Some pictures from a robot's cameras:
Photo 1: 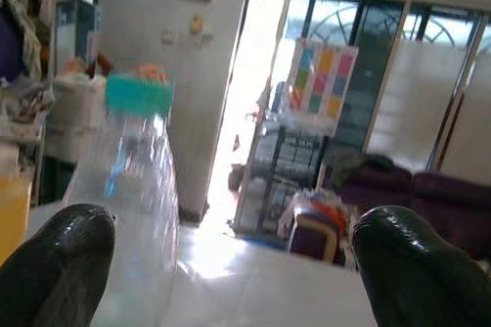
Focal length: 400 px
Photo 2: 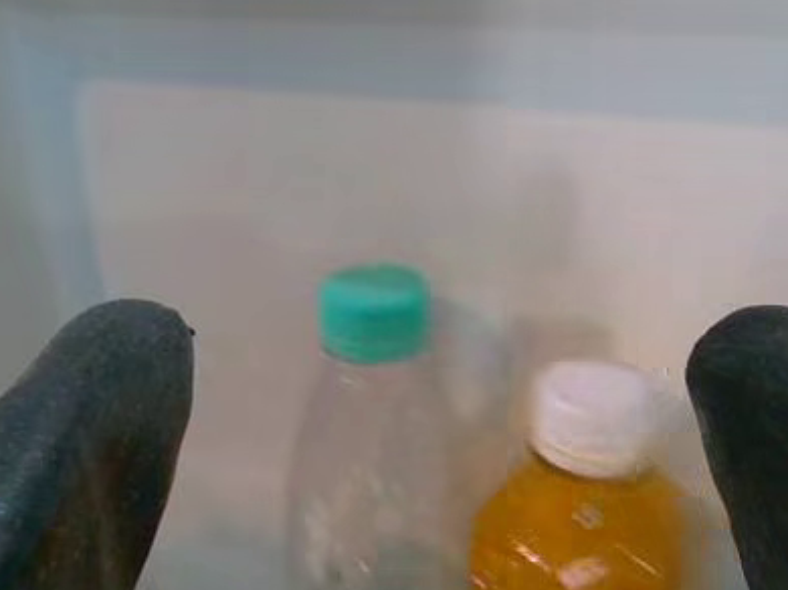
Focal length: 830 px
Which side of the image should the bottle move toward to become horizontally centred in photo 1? Right
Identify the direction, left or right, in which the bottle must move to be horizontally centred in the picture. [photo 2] Left
